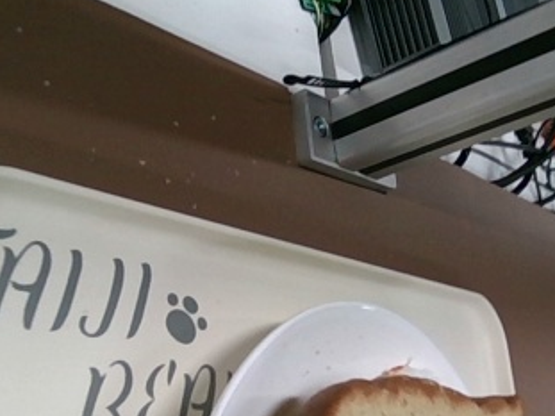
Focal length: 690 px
estimated 3D distance, the spot at 445,66 to the spot at 86,309	207 millimetres
the spot at 331,65 depth (from camera)	423 millimetres
the spot at 313,322 depth (from camera)	277 millimetres
